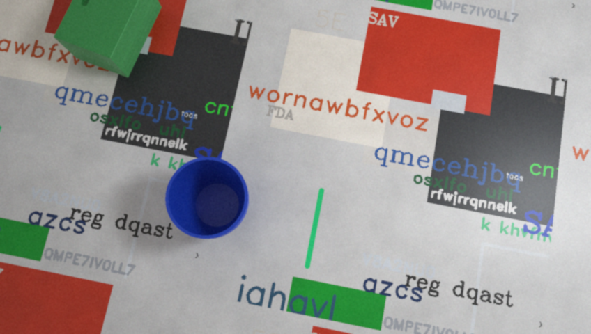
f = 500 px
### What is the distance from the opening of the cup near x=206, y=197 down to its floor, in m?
0.059

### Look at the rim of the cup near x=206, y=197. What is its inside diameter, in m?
0.065

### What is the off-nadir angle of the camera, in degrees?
11

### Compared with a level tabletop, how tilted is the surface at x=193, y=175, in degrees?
80

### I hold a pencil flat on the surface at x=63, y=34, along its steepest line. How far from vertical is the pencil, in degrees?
90

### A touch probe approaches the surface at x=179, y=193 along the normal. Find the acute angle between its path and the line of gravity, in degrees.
81

